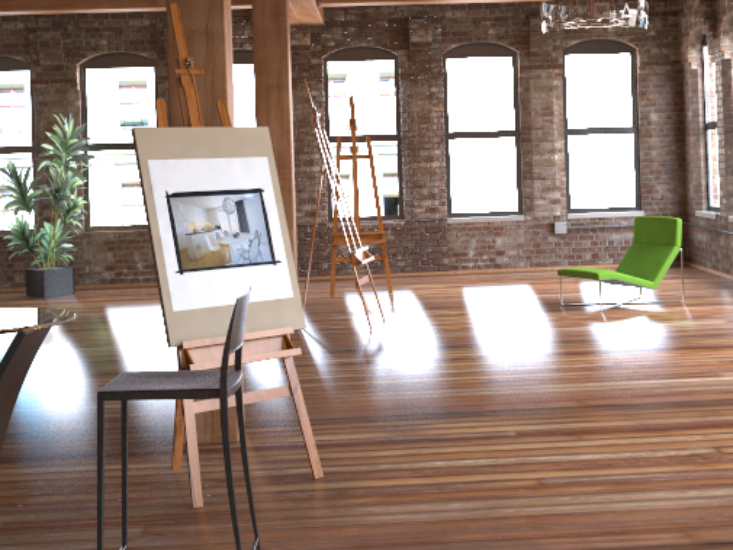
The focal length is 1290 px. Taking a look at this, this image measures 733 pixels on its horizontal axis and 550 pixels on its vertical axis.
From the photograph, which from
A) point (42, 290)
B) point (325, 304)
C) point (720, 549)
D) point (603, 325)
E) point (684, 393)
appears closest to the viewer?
point (720, 549)

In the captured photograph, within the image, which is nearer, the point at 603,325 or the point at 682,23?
the point at 603,325

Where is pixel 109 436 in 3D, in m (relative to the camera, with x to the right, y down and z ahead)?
(-1.33, 0.83, 6.96)

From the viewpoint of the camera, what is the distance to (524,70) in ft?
51.2

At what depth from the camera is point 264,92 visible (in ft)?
35.6

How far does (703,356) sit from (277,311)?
3.91m

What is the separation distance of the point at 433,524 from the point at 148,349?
5632 mm

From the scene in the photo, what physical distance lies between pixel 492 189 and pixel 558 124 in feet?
3.76

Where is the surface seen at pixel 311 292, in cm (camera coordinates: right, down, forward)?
(-59, 18, 1424)

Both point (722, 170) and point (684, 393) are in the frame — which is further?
point (722, 170)

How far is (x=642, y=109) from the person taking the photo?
15.7 m

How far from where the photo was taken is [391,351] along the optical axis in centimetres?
951

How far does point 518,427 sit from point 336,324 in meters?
4.77

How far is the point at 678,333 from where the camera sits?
32.2 feet

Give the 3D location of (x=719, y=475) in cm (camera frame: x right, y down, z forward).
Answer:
(150, 85, 548)

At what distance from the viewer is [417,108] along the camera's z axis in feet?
51.3

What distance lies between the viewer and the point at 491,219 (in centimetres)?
1575

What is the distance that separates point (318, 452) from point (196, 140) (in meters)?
1.64

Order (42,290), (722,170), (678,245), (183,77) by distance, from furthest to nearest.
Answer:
(42,290), (722,170), (678,245), (183,77)

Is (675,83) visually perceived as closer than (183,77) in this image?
No

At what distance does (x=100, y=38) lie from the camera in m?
15.6

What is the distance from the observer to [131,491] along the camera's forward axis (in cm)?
575

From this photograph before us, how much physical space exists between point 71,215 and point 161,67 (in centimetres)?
208
